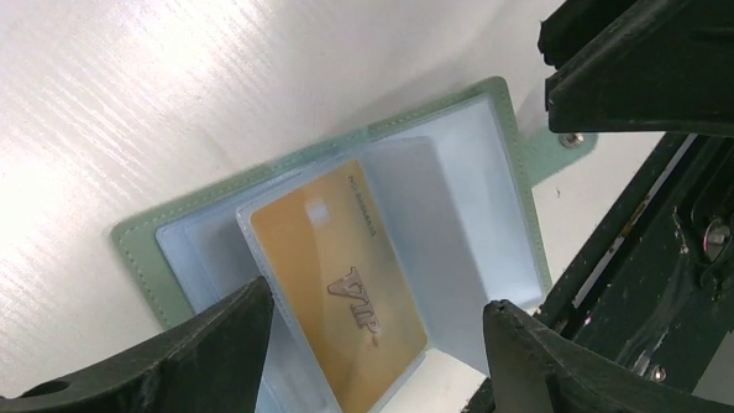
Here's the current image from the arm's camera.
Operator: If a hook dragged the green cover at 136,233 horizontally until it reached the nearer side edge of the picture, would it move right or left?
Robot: Left.
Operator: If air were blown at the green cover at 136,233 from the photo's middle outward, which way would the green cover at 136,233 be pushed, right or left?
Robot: Left.
